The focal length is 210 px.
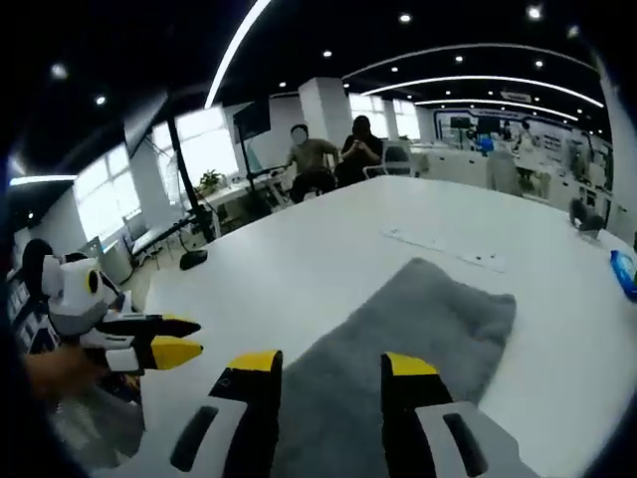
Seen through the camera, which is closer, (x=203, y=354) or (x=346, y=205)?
(x=203, y=354)

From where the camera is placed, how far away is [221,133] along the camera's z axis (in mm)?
3143

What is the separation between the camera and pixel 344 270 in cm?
36.8

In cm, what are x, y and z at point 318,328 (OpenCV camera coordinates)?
(-1.2, 9.7, 26.2)

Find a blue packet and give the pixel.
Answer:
(625, 274)

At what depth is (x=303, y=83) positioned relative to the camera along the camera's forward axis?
3.227 metres

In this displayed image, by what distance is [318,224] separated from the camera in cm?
59.4

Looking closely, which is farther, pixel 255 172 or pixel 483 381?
pixel 255 172

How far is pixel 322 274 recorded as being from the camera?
1.215ft

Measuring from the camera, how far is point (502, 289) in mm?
236

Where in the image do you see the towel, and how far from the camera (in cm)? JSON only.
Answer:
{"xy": [408, 349], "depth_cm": 20.4}

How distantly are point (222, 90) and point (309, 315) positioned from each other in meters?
4.316

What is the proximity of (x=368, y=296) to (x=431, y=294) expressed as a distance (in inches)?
3.61

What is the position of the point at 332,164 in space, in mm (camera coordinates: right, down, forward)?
(68, -1090, 2435)

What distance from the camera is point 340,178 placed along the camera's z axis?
2.269 m

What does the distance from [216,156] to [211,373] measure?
405.8 centimetres

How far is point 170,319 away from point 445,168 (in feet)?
8.635

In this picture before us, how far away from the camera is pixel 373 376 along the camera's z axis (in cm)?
18.4

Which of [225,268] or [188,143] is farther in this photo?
[188,143]
